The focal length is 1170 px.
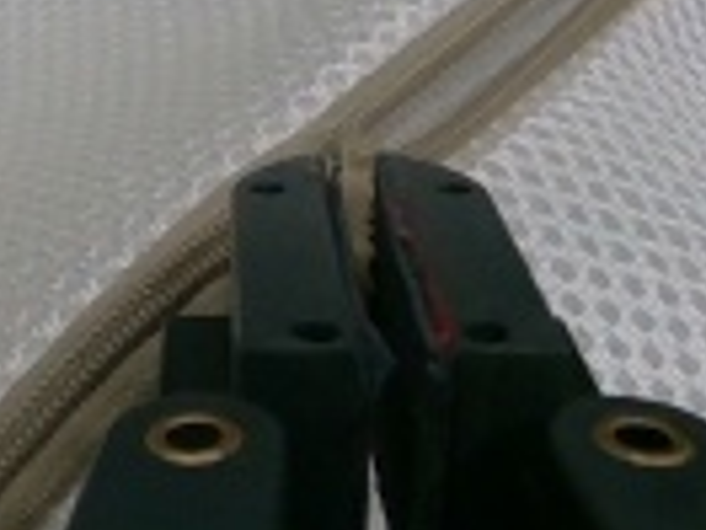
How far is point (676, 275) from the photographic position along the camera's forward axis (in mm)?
142

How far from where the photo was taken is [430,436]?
0.079 m

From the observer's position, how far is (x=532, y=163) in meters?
0.145

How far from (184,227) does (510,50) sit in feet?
0.199

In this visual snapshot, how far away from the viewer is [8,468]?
4.08 inches

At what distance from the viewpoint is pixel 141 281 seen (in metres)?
0.116

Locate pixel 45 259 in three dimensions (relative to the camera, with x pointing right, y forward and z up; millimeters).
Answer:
(-35, 128, 1)

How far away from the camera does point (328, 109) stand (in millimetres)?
144

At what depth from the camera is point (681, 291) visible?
0.141m

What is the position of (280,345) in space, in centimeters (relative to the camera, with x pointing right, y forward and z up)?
(-0.5, 7.7, -0.5)

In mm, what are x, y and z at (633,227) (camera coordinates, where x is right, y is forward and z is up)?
(33, 145, 5)

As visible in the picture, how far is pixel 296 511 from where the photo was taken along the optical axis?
0.256 ft

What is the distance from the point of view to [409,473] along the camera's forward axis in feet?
0.276

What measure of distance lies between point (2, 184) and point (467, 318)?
106 mm
